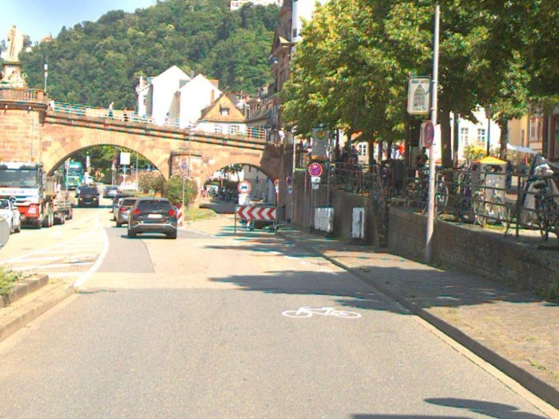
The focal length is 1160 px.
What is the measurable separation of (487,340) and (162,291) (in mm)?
7598

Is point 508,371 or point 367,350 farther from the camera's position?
point 367,350

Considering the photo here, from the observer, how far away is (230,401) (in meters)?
8.35

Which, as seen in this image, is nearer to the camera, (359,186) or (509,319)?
(509,319)

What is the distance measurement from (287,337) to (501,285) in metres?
7.22

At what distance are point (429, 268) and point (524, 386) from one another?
13.6 meters

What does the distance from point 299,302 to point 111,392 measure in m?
7.61

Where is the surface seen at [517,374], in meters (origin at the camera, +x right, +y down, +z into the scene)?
(2.04, 1.34, 9.99)

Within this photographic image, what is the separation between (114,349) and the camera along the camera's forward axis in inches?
443

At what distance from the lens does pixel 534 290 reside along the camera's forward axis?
17331 millimetres

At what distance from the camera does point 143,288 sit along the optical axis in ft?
62.0

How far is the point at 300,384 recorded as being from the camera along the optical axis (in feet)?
30.2

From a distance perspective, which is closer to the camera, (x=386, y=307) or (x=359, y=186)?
(x=386, y=307)

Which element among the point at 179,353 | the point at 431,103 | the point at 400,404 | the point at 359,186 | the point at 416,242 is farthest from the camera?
the point at 359,186

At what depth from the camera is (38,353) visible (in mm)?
10953

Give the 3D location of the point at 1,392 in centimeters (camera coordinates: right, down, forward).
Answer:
(-209, 131, 874)

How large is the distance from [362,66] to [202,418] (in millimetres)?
25191

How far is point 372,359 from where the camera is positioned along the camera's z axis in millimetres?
10576

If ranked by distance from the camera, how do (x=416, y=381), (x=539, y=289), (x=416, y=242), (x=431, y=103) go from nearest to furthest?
(x=416, y=381) < (x=539, y=289) < (x=431, y=103) < (x=416, y=242)

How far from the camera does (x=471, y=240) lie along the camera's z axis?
22015mm

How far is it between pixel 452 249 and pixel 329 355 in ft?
43.0

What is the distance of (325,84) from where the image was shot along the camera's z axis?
39.3 meters

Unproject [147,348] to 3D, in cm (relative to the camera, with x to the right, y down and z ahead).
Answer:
(-128, 129, 1132)
